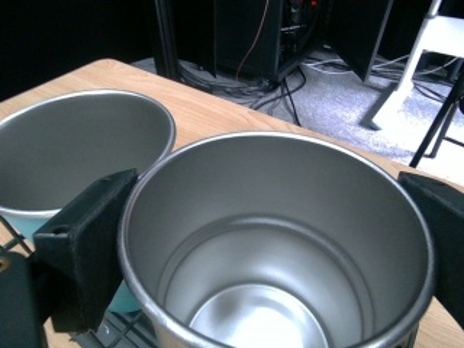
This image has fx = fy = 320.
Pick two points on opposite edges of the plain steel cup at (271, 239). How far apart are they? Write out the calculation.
True size ≈ 7.4 cm
Opposite edges: (119, 238), (429, 241)
Size in pixels = √((429 − 119)² + (241 − 238)²) = 310 px
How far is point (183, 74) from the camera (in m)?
1.776
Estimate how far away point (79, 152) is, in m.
0.177
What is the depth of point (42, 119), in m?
0.159
